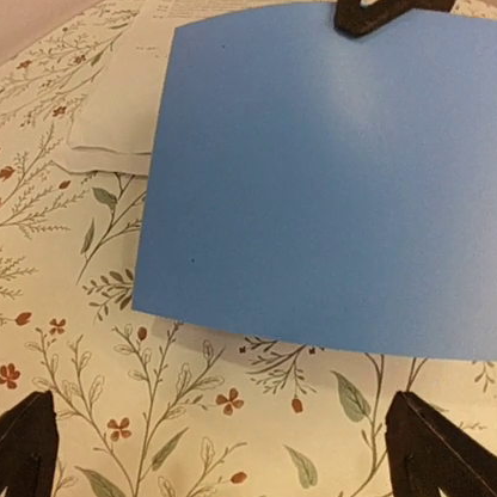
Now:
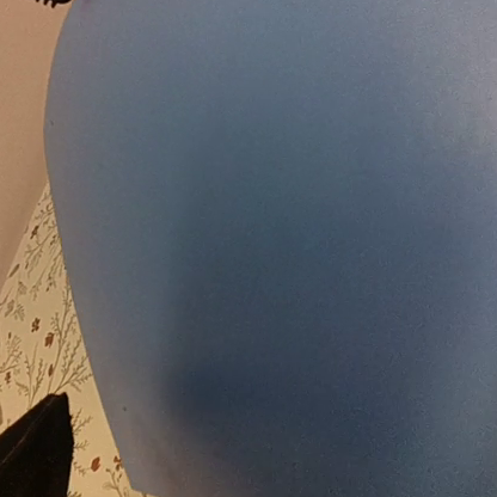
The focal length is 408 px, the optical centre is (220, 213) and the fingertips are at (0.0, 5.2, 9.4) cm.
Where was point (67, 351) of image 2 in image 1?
[27, 194]
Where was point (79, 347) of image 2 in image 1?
[45, 197]
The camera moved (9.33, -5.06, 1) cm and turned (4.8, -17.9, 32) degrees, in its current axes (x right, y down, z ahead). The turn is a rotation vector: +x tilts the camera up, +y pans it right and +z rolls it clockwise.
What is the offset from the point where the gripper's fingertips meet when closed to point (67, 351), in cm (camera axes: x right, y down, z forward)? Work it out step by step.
In image 1: (27, 194)
Lens distortion: large, but it mostly cancels out here
Corrected for the turn = (27, 194) rotated by (-4.8, 17.9, -32) degrees = (186, 291)
Parallax in x = 186 - 67 = 119 px
Pixels from centre = 186 - 220 = -34 px
Depth = (focal length · move right - pixels from centre · move ahead) / parallax = (408 · 9.33 - (-34) · 1) / 119 = (3806.64 - (-34)) / 119 = 3840.64 / 119 = 32.3 cm
Right of the camera ≈ -13.3 cm
Down from the camera ≈ 12.0 cm
From the fingertips = (right, down, depth) - fingertips = (-13.3, 12.0, 32.3) - (0.0, 5.2, 9.4) = (-13.3, 6.8, 22.9) cm
Would closing now pinch that exact spot? no
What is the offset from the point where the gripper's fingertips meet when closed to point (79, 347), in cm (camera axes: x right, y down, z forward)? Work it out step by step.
In image 1: (45, 197)
Lens distortion: large, but it mostly cancels out here
Corrected for the turn = (45, 197) rotated by (-4.8, 17.9, -32) degrees = (201, 285)
Parallax in x = 201 - 79 = 122 px
Pixels from centre = 201 - 220 = -19 px
Depth = (focal length · move right - pixels from centre · move ahead) / parallax = (408 · 9.33 - (-19) · 1) / 122 = (3806.64 - (-19)) / 122 = 3825.64 / 122 = 31.4 cm
Right of the camera ≈ -11.8 cm
Down from the camera ≈ 11.2 cm
From the fingertips = (right, down, depth) - fingertips = (-11.8, 11.2, 31.4) - (0.0, 5.2, 9.4) = (-11.8, 6.0, 22.0) cm
Would closing now pinch that exact spot? no
